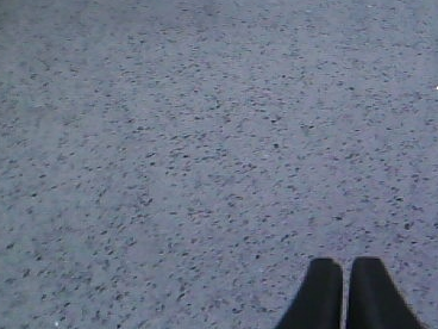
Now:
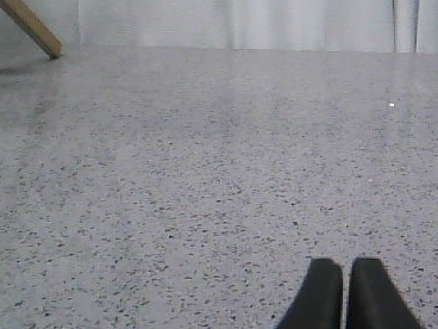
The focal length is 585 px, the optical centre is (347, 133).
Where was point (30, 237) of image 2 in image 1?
[10, 167]
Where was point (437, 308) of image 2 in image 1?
[414, 244]
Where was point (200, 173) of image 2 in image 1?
[176, 81]
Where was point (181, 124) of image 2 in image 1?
[151, 13]
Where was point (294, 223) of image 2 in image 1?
[275, 145]
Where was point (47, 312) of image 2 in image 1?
[38, 256]
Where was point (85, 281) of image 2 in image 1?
[72, 219]
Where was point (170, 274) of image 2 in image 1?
[155, 210]
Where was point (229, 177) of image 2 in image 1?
[206, 86]
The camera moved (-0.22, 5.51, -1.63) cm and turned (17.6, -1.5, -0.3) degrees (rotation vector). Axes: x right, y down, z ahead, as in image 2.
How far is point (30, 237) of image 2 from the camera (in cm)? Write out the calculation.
Same point in image 1: (10, 167)
Lens distortion: small
Without the rotation = (10, 167) rotated by (-17.6, 1.5, 0.3) degrees = (8, 353)
Shift in y = 353 - 237 = 116 px
Pixels from centre = 353 - 133 = 220 px
Depth = (focal length * move down - pixels from centre * move ahead) / shift = (585 * 5.51 - 220 * (-1.63)) / 116 = (3223.35 - (-358.6)) / 116 = 3581.95 / 116 = 30.9 cm
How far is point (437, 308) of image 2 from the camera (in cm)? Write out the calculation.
Same point in image 1: (414, 244)
Lens distortion: small
Without the rotation = (414, 244) rotated by (-17.6, 1.5, 0.3) degrees = (437, 450)
Shift in y = 450 - 308 = 142 px
Pixels from centre = 450 - 133 = 317 px
Depth = (focal length * move down - pixels from centre * move ahead) / shift = (585 * 5.51 - 317 * (-1.63)) / 142 = (3223.35 - (-516.71)) / 142 = 3740.06 / 142 = 26.3 cm
